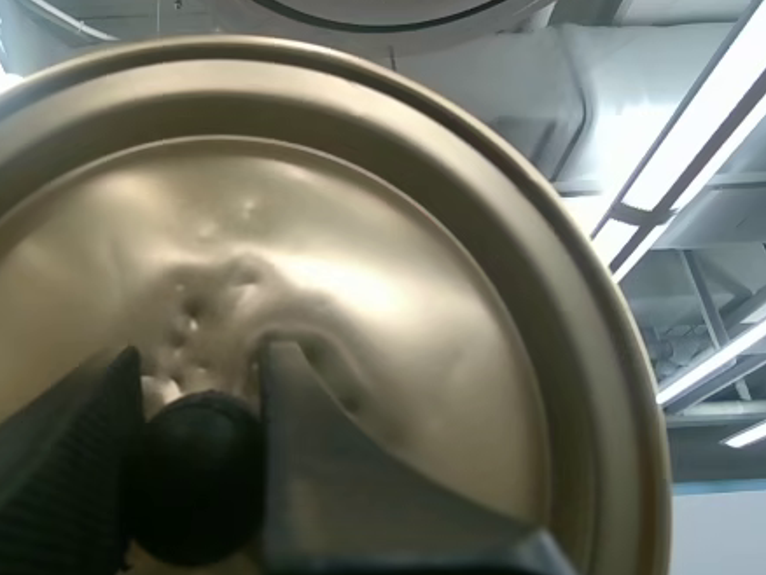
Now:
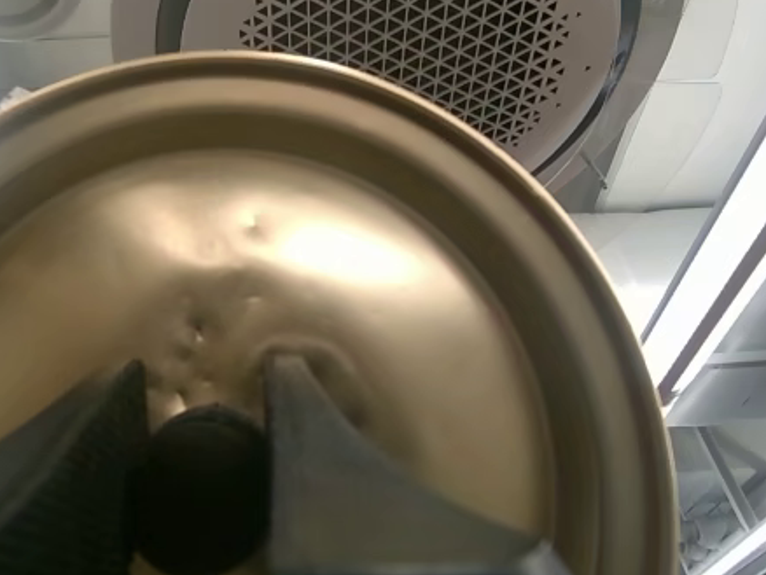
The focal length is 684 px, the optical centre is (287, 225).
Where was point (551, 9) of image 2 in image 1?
out of view
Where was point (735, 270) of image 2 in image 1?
[754, 84]
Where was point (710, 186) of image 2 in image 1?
out of view
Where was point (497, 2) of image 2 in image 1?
out of view
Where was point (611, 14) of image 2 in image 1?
out of view
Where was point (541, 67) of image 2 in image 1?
out of view
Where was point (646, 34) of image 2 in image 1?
out of view
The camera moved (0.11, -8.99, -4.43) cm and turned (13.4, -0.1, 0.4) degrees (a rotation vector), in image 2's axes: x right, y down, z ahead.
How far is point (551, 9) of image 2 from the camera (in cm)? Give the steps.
Same point in image 1: out of view, so can't triangulate
Depth by eye ≈ 124.3 cm
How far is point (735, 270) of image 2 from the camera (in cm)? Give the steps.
Same point in image 1: (754, 84)
Lens distortion: too large to triangulate
Depth by eye ≈ 201.2 cm
